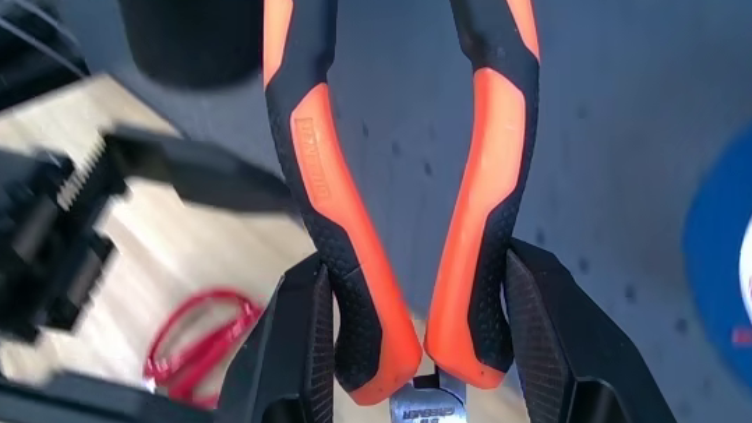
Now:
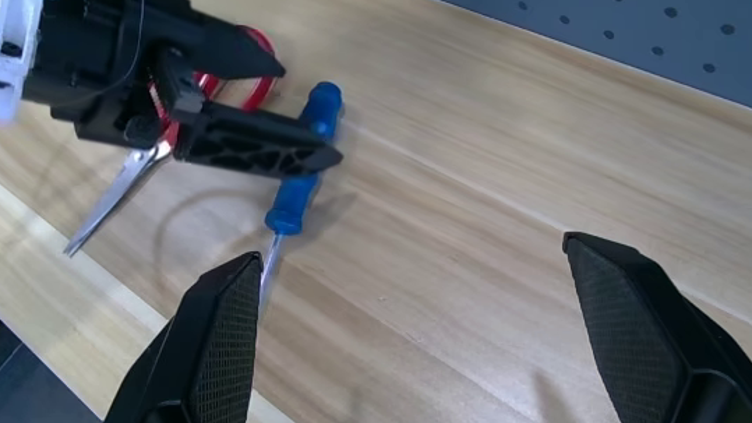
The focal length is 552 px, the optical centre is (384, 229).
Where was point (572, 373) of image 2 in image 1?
out of view
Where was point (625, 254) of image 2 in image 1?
on the gripper
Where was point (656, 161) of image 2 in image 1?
out of view
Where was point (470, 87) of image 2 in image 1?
hidden
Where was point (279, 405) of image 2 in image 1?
out of view
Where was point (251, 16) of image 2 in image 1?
[249, 280]
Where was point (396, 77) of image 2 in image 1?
hidden
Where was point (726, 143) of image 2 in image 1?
out of view
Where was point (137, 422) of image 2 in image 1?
on the gripper
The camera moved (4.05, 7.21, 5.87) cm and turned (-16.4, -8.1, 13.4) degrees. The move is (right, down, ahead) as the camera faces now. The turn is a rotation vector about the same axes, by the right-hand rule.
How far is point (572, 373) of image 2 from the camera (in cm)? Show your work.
In image 1: out of view, so can't triangulate
Depth by eye ~ 23.2 cm
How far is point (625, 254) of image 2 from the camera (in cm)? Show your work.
In image 1: it moves with the camera, so can't triangulate
Depth by eye ~ 10.9 cm
